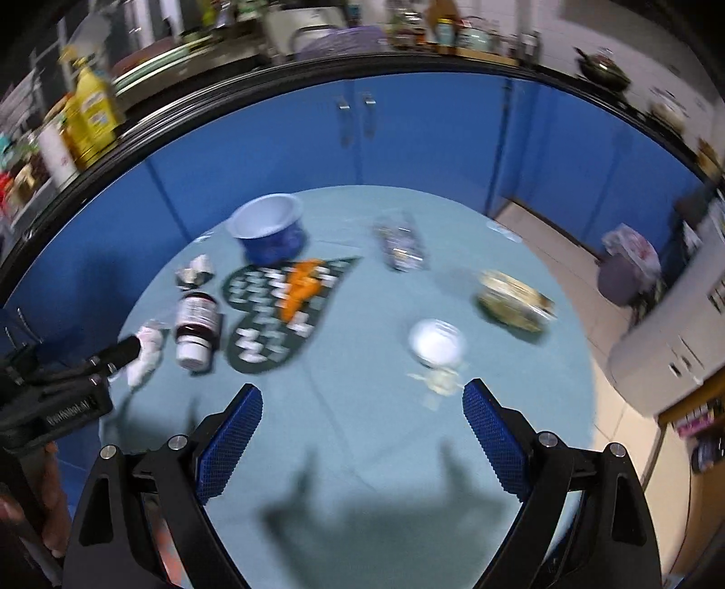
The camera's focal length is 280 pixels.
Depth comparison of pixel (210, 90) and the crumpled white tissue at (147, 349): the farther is pixel (210, 90).
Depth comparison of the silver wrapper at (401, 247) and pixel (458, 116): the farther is pixel (458, 116).
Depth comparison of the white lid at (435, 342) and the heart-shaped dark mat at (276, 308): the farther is the heart-shaped dark mat.
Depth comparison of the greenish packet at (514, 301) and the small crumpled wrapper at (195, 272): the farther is the small crumpled wrapper.
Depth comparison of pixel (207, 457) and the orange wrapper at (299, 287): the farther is the orange wrapper at (299, 287).
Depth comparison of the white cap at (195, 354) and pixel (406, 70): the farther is pixel (406, 70).
